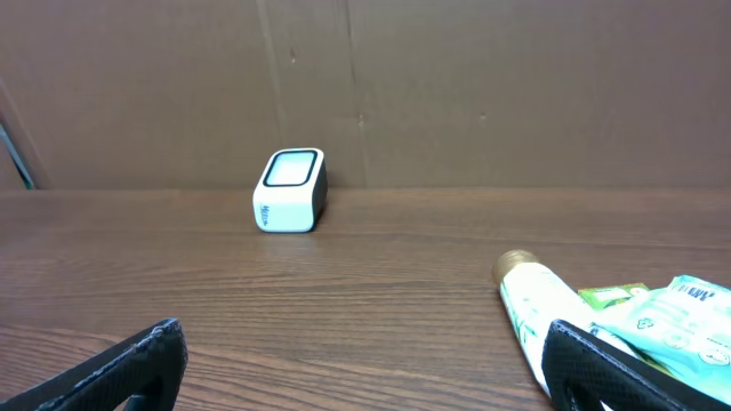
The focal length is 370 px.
How far do I shift left or right to line up with the teal packet?
a. 20.1 centimetres left
b. 20.1 centimetres right
Answer: b
Approach-axis distance from fingertips to the teal packet, please.
a. 53.4 centimetres
b. 24.6 centimetres
c. 11.4 centimetres
d. 115.8 centimetres
Answer: c
